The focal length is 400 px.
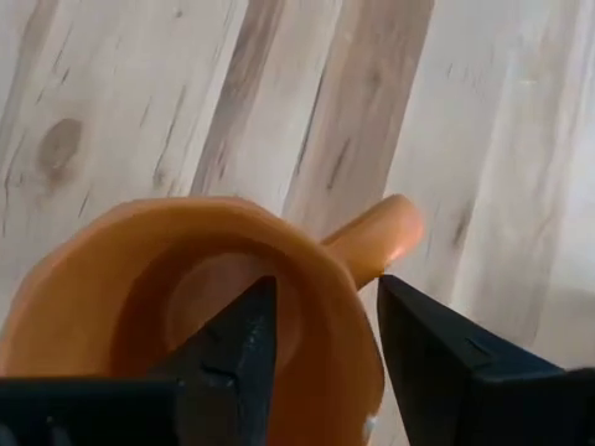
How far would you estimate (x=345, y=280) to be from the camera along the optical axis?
92mm

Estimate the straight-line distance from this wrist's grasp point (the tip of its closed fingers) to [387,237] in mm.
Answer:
21

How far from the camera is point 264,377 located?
0.256 ft

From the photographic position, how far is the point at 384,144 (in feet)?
0.634

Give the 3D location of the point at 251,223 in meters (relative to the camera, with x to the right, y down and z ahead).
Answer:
(-0.011, 0.000, 0.095)

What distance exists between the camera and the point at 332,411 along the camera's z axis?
103mm

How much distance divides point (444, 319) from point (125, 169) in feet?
0.526

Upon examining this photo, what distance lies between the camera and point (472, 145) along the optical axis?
0.195 meters

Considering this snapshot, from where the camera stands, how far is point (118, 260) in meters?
0.107

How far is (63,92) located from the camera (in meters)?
0.188

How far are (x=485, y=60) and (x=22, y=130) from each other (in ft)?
0.740

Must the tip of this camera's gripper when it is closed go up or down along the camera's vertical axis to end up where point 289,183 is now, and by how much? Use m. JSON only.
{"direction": "up", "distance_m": 0.037}

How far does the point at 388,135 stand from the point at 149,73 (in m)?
0.118

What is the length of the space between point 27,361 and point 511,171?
204 millimetres

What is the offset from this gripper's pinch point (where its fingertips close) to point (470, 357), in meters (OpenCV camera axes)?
(0.018, 0.003, -0.046)

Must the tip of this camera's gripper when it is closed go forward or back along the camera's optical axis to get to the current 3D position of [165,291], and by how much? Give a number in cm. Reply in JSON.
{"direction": "forward", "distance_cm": 3.3}

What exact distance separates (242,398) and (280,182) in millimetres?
138

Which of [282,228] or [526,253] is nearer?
[282,228]

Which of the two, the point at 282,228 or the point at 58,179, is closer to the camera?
the point at 282,228

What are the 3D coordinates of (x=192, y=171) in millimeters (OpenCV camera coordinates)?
(-49, -24, 189)

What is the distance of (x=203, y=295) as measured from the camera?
14.9cm

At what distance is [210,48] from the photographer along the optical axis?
193 mm

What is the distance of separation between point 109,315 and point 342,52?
15.6cm

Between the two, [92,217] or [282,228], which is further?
[92,217]

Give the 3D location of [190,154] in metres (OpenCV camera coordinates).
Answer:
(-0.051, -0.032, 0.189)
